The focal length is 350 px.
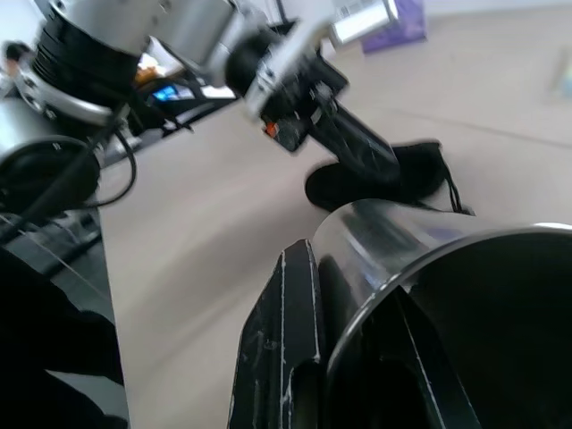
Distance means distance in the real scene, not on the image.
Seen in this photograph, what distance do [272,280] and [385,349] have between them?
0.085 ft

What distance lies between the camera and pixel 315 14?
19.6 centimetres

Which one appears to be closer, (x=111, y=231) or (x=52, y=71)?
(x=52, y=71)

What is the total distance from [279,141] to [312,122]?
0.083ft

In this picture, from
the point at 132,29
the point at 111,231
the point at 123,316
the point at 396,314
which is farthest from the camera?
the point at 111,231

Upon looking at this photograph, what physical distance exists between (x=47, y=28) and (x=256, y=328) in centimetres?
24.6

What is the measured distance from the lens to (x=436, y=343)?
0.205ft

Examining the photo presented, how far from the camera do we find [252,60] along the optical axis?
8.84 inches

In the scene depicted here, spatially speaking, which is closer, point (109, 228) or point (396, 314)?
point (396, 314)

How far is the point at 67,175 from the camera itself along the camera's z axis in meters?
0.229

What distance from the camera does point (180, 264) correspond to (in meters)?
0.338

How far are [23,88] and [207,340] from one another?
8.21 inches

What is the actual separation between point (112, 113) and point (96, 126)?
0.046 feet

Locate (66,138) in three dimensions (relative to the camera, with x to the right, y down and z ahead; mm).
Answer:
(-141, -50, 229)

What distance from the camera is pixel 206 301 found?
28.5cm

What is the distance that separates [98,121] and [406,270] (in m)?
0.242

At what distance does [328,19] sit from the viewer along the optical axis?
19.6 centimetres

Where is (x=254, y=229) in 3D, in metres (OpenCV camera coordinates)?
(-0.026, 0.013, 0.341)

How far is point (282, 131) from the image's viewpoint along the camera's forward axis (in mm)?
232

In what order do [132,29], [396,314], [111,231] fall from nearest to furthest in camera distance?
1. [396,314]
2. [132,29]
3. [111,231]

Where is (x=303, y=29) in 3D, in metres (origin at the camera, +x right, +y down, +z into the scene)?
(0.012, -0.105, 0.197)

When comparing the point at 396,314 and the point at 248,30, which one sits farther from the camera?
the point at 248,30

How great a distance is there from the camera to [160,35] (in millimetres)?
227
